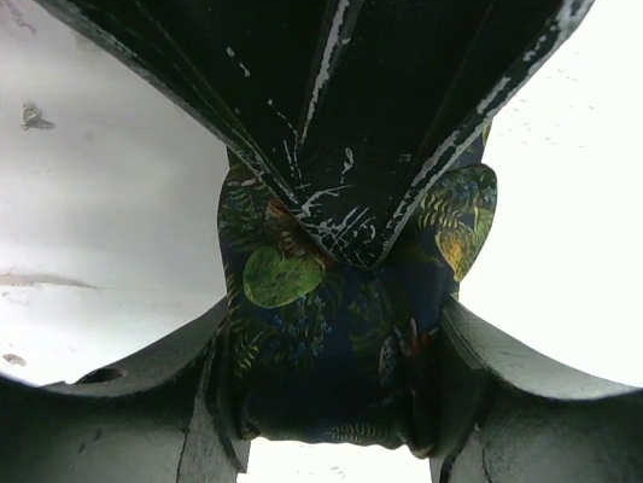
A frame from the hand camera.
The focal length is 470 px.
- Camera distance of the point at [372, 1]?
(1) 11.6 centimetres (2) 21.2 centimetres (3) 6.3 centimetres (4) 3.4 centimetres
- (3)
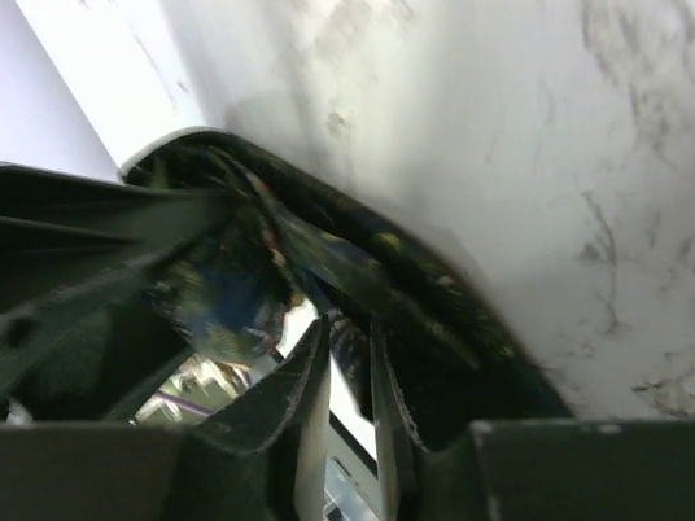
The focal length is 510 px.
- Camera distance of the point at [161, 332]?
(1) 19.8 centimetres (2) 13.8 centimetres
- (1)
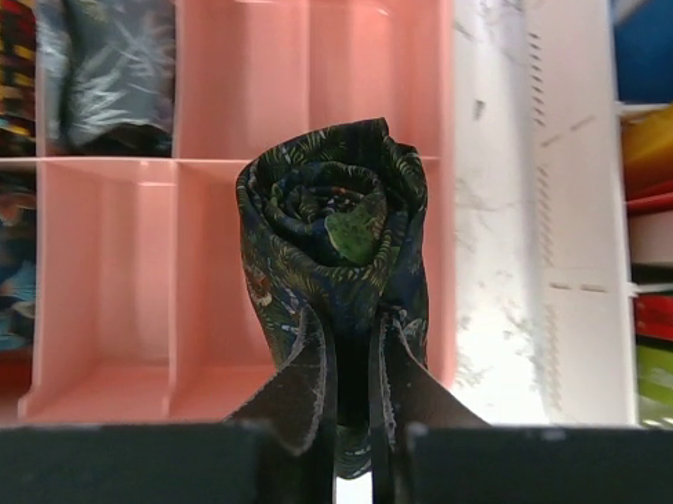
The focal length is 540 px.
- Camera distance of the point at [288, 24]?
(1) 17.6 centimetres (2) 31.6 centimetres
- (2)
